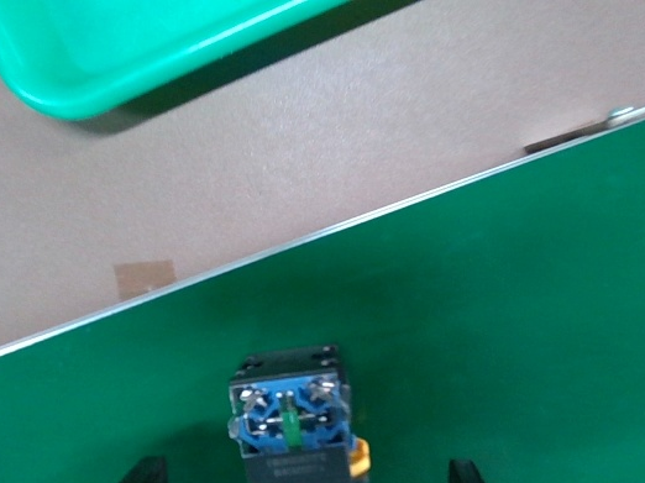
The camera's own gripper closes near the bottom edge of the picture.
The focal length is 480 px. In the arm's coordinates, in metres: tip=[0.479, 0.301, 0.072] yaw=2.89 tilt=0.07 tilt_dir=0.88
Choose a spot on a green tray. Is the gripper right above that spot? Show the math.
Green tray: pixel (75, 58)
Spot straight below the gripper: (312, 472)
Error right in the image ≈ -0.108 m
Error up in the image ≈ 0.156 m
Image right, in the arm's axes = (cos(yaw), sin(yaw)) = (cos(2.89), sin(2.89)) = (-0.969, 0.249)
Image up, in the arm's axes = (-sin(yaw), cos(yaw)) = (-0.249, -0.969)
Move = error right × image right + error up × image up = -0.108 × (-0.969, 0.249) + 0.156 × (-0.249, -0.969) = (0.066, -0.178) m
New position = tip + move = (0.479, 0.301) + (0.066, -0.178) = (0.545, 0.123) m
Length of the move = √(0.066² + (-0.178)²) = 0.190 m
Lined up (within 0.02 m)? 0.190 ≥ 0.02, so no
